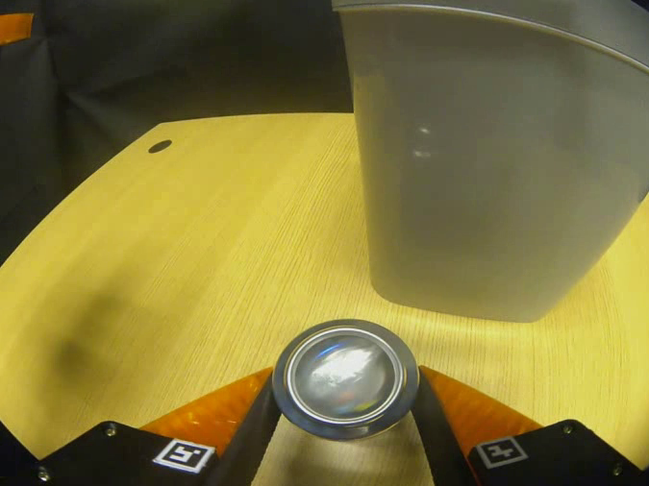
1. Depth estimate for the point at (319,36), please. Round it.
17 inches
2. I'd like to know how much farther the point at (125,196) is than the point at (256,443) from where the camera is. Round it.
13 inches
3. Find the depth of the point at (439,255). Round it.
7 inches
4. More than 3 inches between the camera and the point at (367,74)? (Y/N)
Y
